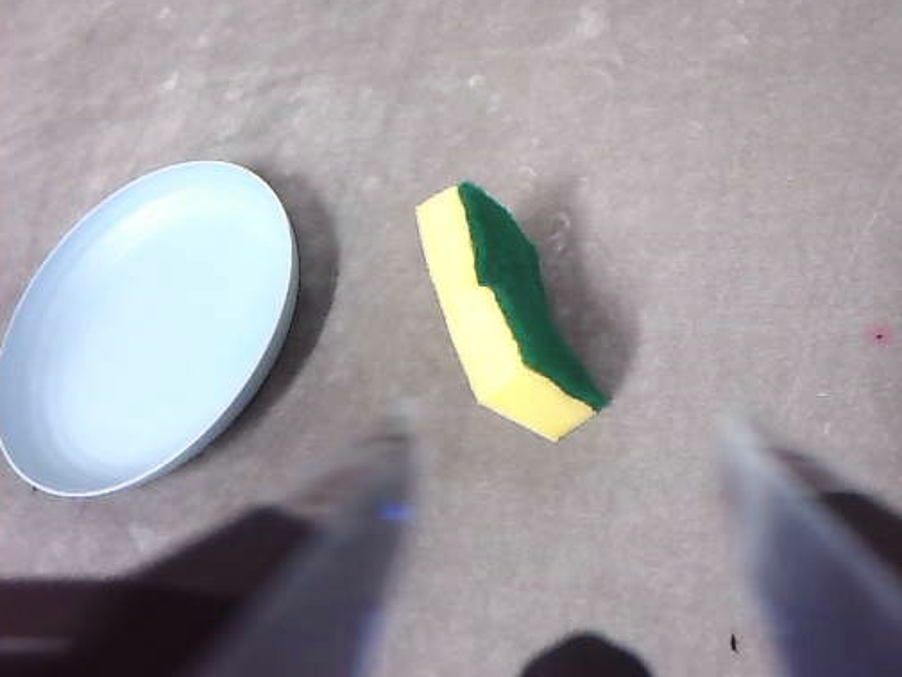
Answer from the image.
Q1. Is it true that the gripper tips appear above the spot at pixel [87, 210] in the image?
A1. no

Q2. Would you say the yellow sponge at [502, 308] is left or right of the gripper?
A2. left

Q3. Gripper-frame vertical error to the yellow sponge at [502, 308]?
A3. down 2.2 in

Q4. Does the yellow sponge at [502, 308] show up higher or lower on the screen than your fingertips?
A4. higher

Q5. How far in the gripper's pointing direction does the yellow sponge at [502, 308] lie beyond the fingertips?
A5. 6.9 in

